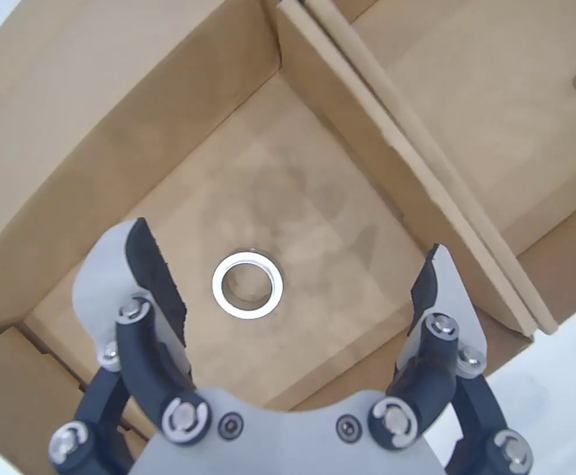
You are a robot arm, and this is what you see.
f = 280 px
which is nearer, the point at x=232, y=45 or the point at x=150, y=184
Answer in a sentence.
Answer:
The point at x=232, y=45 is nearer.
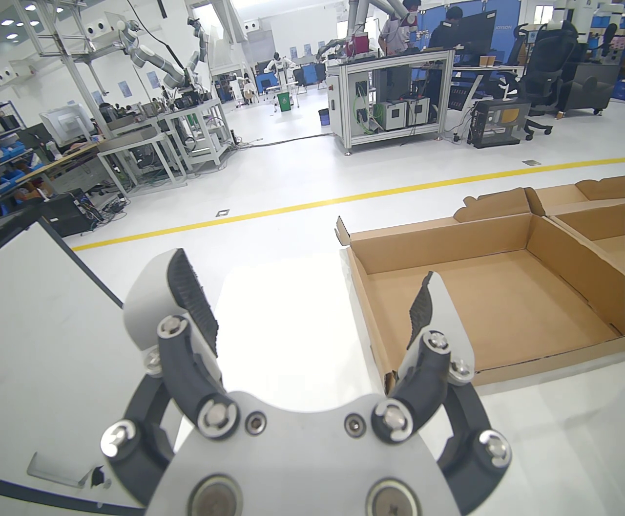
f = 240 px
which is nearer, the point at x=499, y=144 or the point at x=189, y=90
Answer in a sentence.
Answer:
The point at x=499, y=144 is nearer.
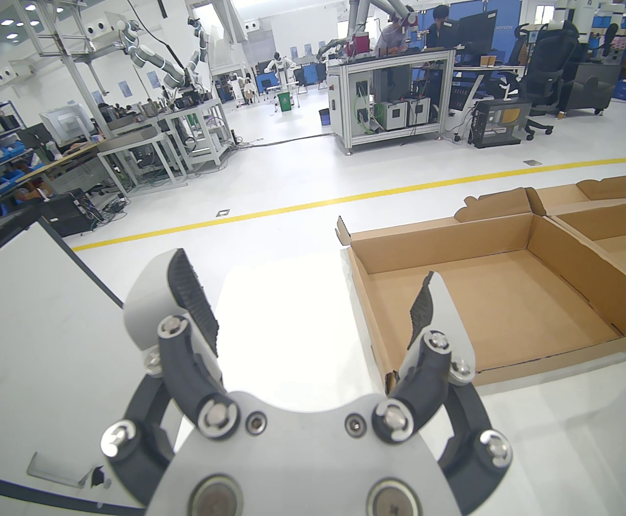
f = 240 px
which is nearer, the point at x=343, y=372 or the point at x=144, y=55
Answer in a sentence.
Answer:
The point at x=343, y=372 is nearer.
